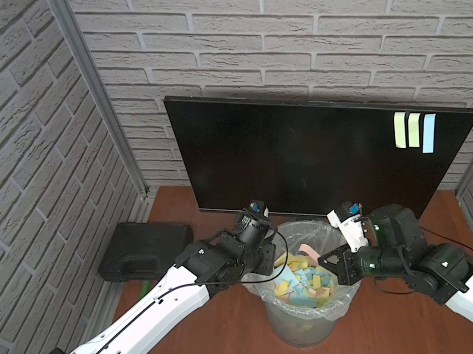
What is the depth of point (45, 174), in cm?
75.6
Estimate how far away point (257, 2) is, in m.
0.790
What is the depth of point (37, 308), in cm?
73.8
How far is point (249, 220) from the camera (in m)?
0.552
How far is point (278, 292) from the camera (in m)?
0.824
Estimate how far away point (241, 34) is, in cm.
84.7
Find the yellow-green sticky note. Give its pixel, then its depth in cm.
(413, 118), 65.1 cm
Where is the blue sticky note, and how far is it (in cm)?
(429, 119), 64.6 cm
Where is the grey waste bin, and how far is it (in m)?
(292, 329), 0.770 m
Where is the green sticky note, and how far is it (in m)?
(399, 117), 0.649 m
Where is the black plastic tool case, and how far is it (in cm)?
(130, 255), 95.9 cm
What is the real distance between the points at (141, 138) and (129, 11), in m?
0.387
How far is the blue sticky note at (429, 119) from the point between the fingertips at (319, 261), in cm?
35.5
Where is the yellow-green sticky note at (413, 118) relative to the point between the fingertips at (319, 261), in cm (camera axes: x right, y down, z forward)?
17.9, -28.6, -5.0
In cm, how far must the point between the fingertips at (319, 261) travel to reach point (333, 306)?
9.7
